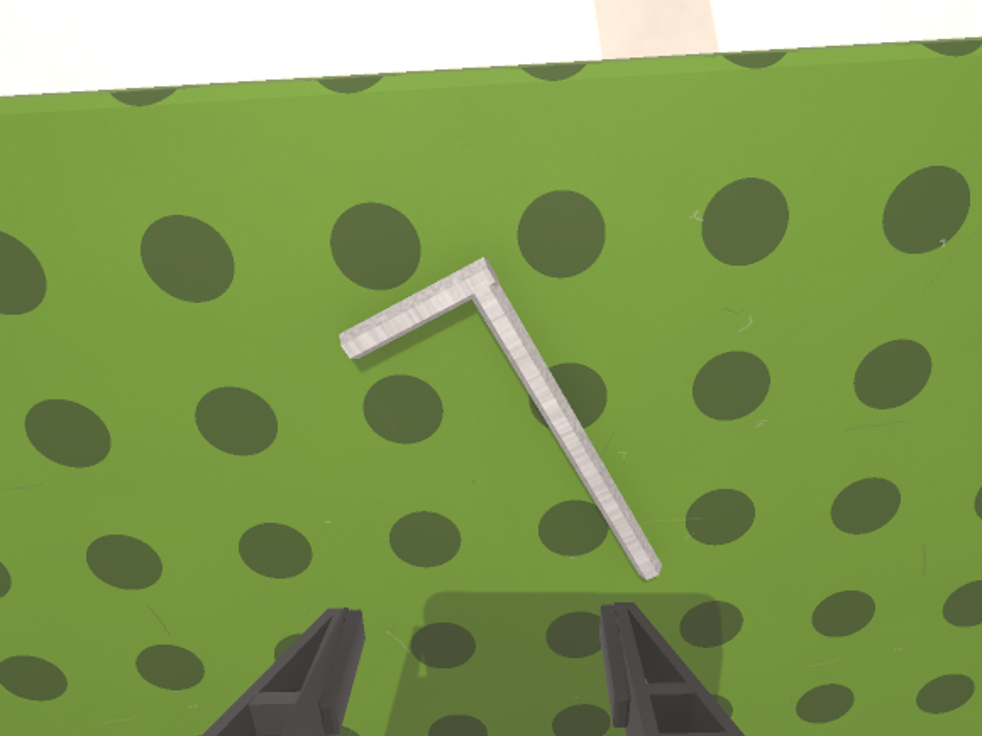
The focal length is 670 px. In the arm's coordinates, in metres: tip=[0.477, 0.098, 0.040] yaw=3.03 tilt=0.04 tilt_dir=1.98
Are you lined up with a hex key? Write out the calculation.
Hex key: at (532, 376)
Spot straight below the gripper: (488, 461)
Gap right in the image: about 0.009 m
Gap up in the image: about 0.021 m
Image right, in the arm's axes = (cos(yaw), sin(yaw)) = (cos(3.03), sin(3.03)) = (-0.994, 0.111)
Image up, in the arm's axes = (-sin(yaw), cos(yaw)) = (-0.111, -0.994)
Move = gap right * image right + gap up * image up = 0.009 * (-0.994, 0.111) + 0.021 * (-0.111, -0.994) = (-0.011, -0.020) m
Target = tip + move = (0.477, 0.098) + (-0.011, -0.020) = (0.466, 0.078) m
Length of the move = sqrt((-0.011)^2 + (-0.020)^2) = 0.023 m
Lined up (within 0.02 m)? 0.023 >= 0.02, so no
